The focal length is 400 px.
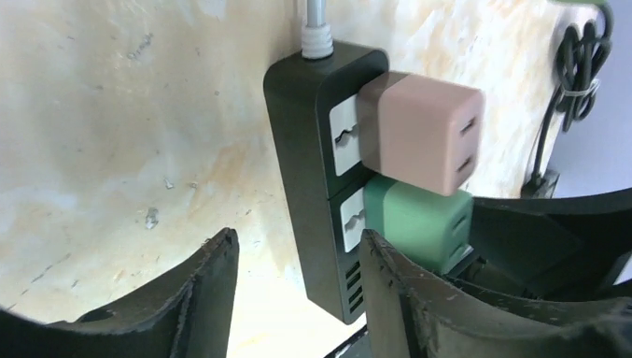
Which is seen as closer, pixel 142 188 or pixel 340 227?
pixel 142 188

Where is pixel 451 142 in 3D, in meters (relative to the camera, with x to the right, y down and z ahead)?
(0.049, -0.013, 0.148)

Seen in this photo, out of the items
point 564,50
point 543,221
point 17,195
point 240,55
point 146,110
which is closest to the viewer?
point 17,195

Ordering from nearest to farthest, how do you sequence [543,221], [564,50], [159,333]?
[159,333], [543,221], [564,50]

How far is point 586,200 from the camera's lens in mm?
186

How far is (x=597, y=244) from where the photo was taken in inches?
7.14

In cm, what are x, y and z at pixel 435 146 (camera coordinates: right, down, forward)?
(4.4, -1.2, 15.1)

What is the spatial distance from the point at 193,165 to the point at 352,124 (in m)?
0.069

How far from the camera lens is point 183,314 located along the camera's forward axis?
0.075 meters

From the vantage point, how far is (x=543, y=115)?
512mm

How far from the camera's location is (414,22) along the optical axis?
0.240 metres

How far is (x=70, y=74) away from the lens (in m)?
0.118

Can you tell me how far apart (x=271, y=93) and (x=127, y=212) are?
7.4 cm

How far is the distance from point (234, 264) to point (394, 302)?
0.195ft

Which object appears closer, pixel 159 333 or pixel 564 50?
pixel 159 333

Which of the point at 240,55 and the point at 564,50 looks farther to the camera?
the point at 564,50

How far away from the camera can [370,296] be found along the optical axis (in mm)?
123

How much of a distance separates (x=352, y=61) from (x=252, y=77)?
0.137 ft

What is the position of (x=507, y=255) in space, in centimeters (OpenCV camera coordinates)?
(10.1, 4.1, 21.6)

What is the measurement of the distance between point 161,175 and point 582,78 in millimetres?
497

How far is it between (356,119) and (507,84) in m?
0.268

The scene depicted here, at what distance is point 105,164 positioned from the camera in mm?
135

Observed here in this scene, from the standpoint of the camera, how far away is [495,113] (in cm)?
38.6
